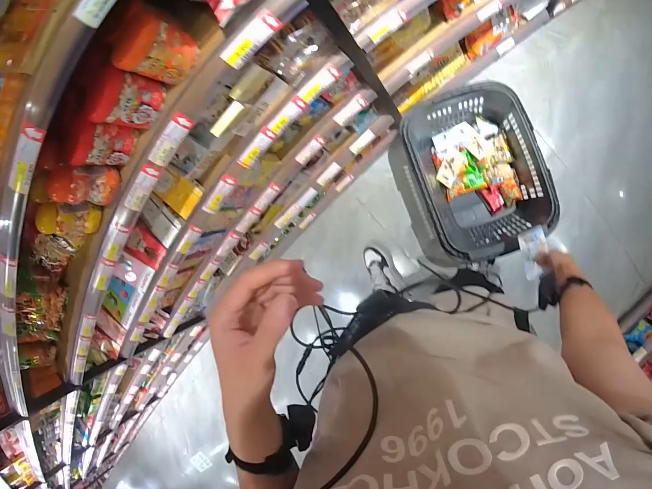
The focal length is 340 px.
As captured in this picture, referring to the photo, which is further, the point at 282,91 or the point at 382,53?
the point at 382,53

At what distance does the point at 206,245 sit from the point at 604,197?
162.2 centimetres

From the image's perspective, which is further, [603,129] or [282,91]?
[603,129]

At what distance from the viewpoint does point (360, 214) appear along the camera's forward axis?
1.46 meters

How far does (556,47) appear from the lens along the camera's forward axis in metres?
1.08

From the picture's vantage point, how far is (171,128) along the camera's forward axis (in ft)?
1.55

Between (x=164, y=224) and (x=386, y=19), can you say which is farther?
(x=164, y=224)

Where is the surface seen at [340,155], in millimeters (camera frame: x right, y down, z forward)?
(41, -304, 1144)

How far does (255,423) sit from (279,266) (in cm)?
15.3

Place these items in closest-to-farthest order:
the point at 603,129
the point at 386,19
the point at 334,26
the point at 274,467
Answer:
the point at 274,467 < the point at 334,26 < the point at 386,19 < the point at 603,129

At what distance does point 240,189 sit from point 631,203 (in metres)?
1.62

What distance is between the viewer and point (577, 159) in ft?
3.82

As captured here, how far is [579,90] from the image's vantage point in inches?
43.55

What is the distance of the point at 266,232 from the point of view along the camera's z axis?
50.97 inches

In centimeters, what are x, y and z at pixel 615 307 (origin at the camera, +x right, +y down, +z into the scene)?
(128.3, 28.7, 108.9)

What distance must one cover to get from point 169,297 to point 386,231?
36.64 inches

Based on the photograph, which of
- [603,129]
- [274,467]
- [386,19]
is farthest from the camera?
[603,129]

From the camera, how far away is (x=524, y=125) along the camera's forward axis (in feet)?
2.79

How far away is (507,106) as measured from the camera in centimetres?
89.2

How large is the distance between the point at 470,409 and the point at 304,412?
0.21 m

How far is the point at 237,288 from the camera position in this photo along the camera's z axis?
0.25m

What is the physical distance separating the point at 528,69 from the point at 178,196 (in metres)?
1.46

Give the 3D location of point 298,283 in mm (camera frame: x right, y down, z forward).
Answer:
(-23, 32, 281)
